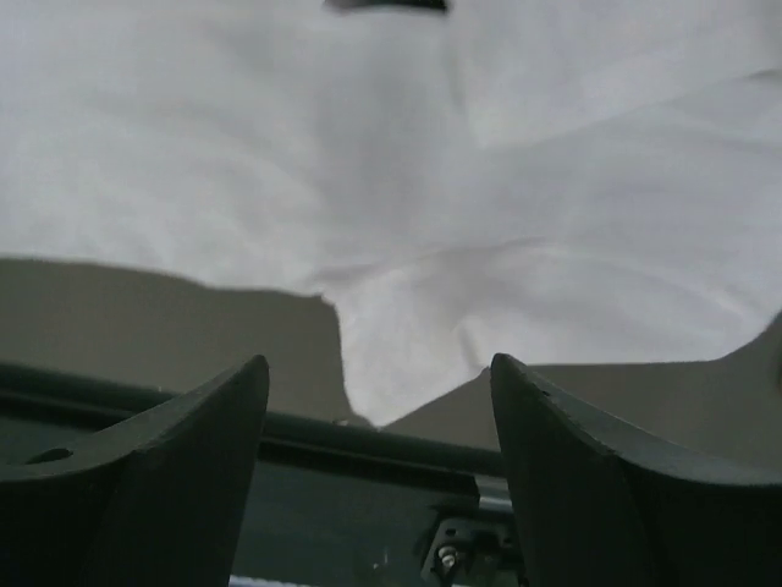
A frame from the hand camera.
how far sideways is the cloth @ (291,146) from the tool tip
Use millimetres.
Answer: 40 mm to the left
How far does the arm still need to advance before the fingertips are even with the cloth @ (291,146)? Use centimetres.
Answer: roughly 10.6 cm
